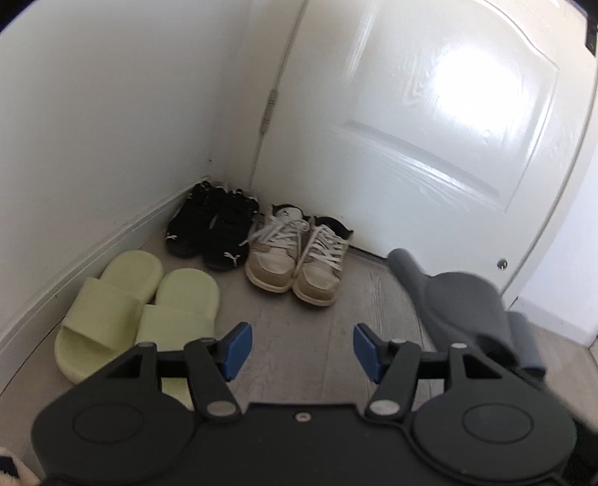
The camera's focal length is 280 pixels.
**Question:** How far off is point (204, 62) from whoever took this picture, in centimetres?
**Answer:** 41.9 cm

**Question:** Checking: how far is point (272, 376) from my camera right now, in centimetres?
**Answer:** 35.4 cm

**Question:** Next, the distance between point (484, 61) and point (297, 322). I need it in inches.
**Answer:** 27.2 in

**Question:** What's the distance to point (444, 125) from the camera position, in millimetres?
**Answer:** 513 mm

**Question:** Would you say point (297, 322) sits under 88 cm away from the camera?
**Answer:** yes

